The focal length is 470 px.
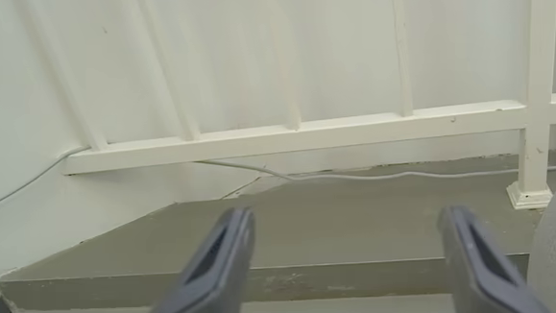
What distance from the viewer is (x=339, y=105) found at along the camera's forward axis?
3.310 feet

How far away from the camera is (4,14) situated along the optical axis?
2.714 feet

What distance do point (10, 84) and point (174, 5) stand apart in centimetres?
32.4

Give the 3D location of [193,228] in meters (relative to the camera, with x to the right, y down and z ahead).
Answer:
(-0.163, 0.143, 0.947)

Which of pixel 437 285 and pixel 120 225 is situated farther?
pixel 120 225

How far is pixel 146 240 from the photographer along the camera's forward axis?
944 mm

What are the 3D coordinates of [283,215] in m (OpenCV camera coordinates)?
(0.014, 0.115, 0.908)

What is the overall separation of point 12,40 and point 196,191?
440mm

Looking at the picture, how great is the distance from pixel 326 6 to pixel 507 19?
0.34m

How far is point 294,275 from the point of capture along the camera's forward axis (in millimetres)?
763

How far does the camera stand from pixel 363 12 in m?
0.91

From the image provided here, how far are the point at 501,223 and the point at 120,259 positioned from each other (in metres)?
0.68

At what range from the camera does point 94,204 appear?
0.98 metres

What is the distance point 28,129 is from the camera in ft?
2.92

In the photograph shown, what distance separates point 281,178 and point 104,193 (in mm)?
363

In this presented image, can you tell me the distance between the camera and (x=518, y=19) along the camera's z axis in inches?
33.47

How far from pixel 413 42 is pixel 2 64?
733 millimetres

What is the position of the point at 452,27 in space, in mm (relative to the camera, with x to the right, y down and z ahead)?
(337, -248, 886)

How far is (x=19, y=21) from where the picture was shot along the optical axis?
84.1 centimetres
